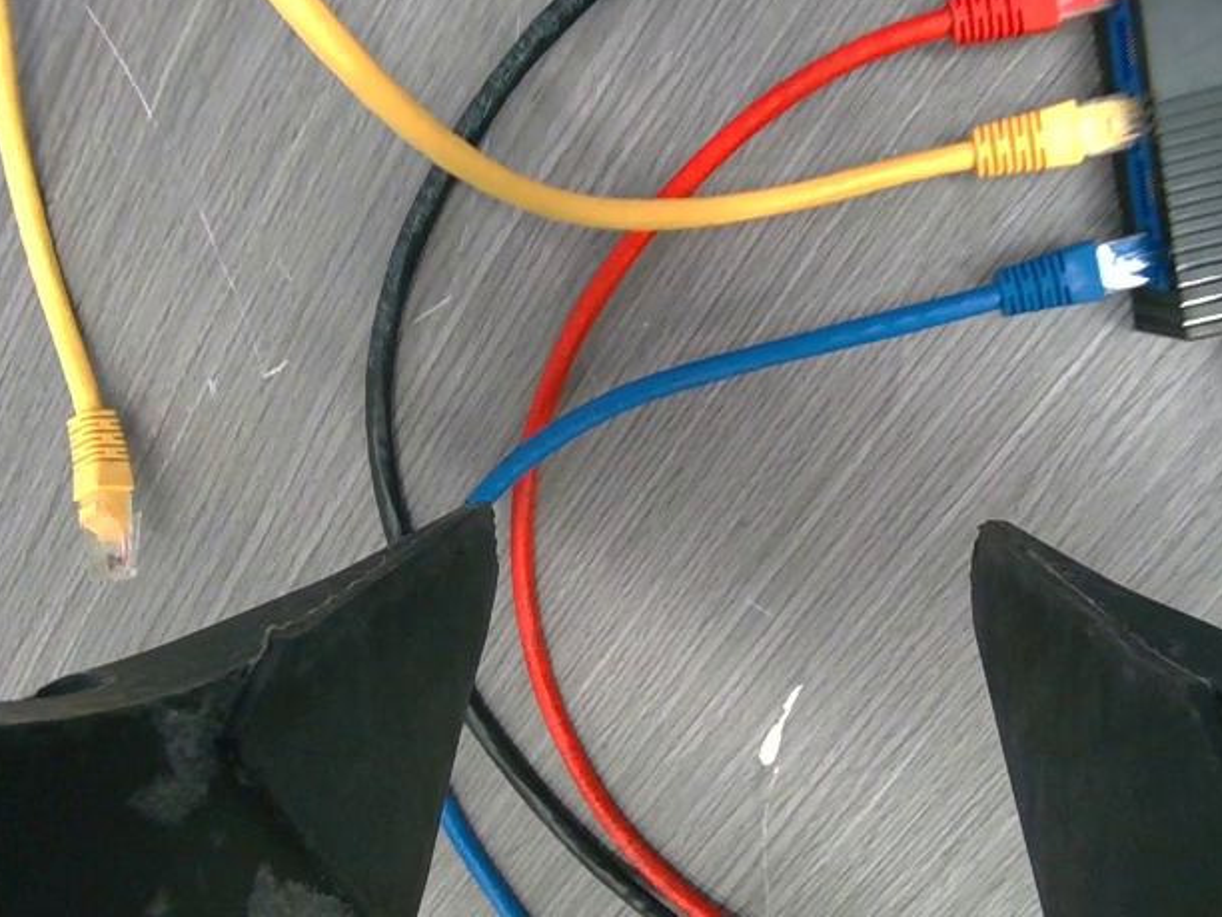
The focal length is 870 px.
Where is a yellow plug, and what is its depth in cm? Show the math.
Location: (1045, 138)
Edges: (974, 159), (1143, 113)
Size in the image = √((1143 - 974)² + (159 - 113)²) = 175 px
True size ≈ 3.6 cm
Distance from the camera = focal length × true size / size in the image = 870 × 3.6 / 175 = 17.9 cm
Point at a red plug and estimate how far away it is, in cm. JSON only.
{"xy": [1021, 12], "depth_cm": 18.1}
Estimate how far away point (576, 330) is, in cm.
21.3
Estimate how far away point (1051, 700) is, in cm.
11.0
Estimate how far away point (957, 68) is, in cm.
19.8
